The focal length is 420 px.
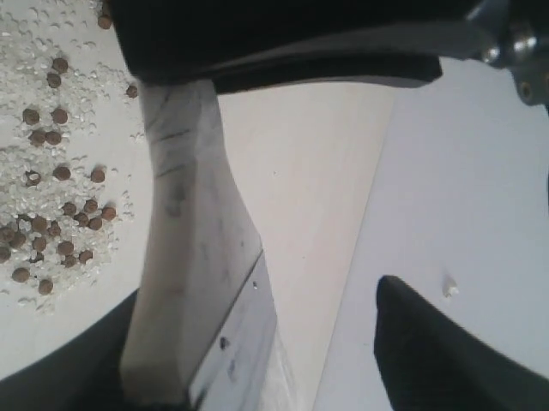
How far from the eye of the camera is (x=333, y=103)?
53.5cm

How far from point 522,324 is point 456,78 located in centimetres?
38.6

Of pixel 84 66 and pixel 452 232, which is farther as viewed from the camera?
pixel 452 232

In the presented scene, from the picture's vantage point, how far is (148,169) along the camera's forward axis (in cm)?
29.4

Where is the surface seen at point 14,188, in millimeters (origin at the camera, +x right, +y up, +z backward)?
(-134, 1, -220)

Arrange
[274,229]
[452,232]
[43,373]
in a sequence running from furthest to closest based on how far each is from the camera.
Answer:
[452,232] → [274,229] → [43,373]

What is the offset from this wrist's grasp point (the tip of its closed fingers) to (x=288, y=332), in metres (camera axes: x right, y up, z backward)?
(0.018, -0.125, -0.345)

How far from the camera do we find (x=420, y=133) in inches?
25.08

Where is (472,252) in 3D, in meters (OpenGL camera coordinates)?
(0.235, -0.074, -0.503)

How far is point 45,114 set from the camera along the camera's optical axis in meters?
0.23

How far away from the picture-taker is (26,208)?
22.6 cm

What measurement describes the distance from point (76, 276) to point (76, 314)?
2.3 cm

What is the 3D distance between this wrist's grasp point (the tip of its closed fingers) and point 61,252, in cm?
17.4

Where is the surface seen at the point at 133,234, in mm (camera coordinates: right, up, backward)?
(-94, -30, -287)

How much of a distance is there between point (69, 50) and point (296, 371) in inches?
15.68

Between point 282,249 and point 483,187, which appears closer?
point 282,249

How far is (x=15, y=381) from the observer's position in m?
0.07

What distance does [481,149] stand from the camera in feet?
1.88

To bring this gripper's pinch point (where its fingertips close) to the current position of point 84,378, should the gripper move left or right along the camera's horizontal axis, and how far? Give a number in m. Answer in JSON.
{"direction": "left", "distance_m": 0.029}

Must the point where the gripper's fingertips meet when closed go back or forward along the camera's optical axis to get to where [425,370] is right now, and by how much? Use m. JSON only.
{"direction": "back", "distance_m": 0.034}

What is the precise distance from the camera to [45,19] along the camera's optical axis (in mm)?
228

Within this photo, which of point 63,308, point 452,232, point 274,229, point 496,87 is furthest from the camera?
point 496,87

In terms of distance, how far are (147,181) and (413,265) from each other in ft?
1.20

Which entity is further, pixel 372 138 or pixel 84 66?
pixel 372 138

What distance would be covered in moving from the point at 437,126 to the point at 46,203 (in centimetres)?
54.9

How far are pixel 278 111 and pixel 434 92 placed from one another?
0.35m

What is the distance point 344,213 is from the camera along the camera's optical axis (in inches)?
22.67
